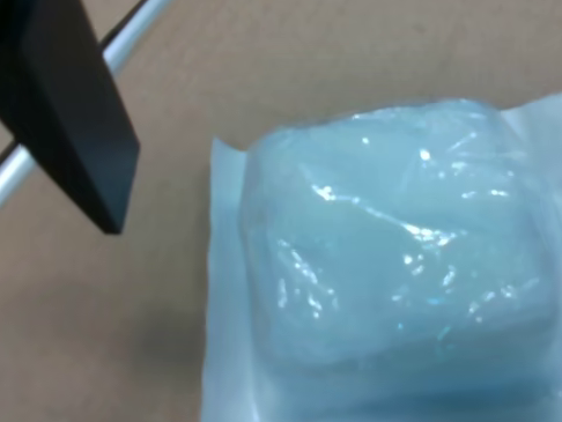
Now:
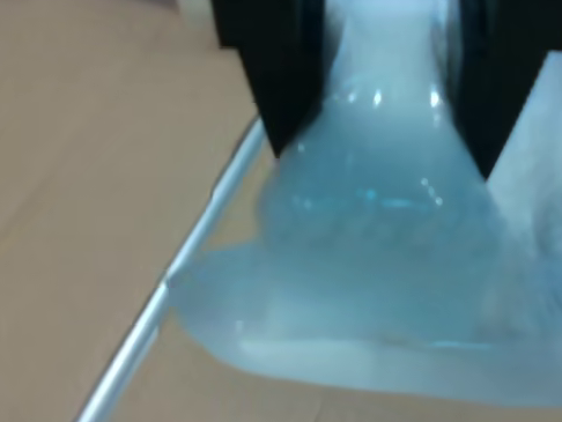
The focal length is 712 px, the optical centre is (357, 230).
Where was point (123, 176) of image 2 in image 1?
out of view
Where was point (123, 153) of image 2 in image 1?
out of view
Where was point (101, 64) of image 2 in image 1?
out of view
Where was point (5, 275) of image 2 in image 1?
out of view
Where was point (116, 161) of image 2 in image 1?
out of view
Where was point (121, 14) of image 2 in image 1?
out of view
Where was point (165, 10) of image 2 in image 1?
out of view
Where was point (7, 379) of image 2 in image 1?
out of view
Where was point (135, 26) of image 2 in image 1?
out of view
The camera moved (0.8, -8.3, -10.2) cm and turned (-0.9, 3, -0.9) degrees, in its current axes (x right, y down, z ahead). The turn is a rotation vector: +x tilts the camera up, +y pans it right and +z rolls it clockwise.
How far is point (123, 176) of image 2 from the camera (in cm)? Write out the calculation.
Match in image 1: out of view, so can't triangulate
Depth by eye: about 32.0 cm
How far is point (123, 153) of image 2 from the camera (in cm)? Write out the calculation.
Match in image 1: out of view, so can't triangulate
Depth by eye: about 32.7 cm
